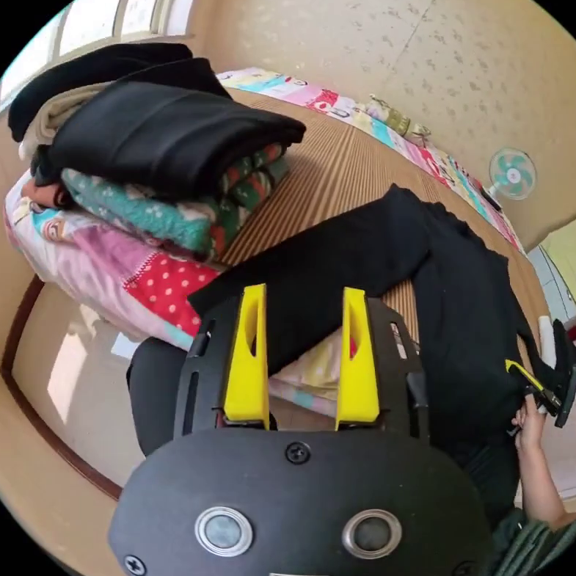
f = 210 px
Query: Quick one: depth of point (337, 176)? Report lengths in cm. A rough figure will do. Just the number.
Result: 48
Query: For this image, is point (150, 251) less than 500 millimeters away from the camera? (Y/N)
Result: Y.
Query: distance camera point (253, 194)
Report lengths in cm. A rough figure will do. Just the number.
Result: 31
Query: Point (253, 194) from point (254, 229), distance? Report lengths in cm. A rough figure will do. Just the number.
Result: 6
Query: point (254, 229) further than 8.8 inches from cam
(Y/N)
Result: Y.
